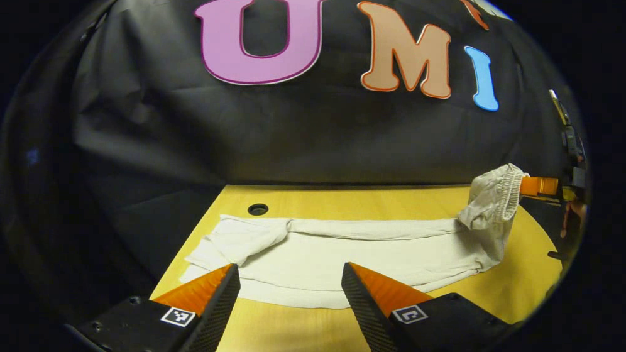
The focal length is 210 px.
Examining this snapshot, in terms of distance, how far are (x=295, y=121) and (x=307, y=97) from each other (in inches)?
2.91

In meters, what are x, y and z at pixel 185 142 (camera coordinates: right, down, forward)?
(-0.350, -0.110, 0.468)

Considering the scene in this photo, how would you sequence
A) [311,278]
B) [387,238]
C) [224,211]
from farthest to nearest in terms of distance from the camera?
[224,211] > [387,238] > [311,278]

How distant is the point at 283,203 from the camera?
55.1cm

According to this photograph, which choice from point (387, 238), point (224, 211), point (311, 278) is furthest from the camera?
point (224, 211)

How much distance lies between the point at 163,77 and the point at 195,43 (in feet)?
0.43

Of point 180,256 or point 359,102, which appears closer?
point 180,256

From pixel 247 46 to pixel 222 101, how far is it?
166 mm

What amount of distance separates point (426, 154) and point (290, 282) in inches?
21.25

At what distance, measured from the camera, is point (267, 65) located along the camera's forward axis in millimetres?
379

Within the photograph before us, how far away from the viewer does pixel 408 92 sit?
17.55 inches

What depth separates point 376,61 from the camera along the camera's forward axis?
15.52 inches

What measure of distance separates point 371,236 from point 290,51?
493 mm

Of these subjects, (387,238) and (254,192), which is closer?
(387,238)

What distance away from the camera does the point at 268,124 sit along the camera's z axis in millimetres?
470

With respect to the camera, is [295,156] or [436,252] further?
[295,156]

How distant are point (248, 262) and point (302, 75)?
461 millimetres

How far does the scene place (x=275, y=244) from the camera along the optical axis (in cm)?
38.7

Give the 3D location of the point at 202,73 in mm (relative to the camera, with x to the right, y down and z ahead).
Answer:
(-254, -283, 370)

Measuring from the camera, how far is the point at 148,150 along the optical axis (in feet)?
1.42

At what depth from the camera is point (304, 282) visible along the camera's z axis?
30.0cm

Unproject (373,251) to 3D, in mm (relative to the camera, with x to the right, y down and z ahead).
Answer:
(127, 170, 370)

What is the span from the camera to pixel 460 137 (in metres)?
0.52
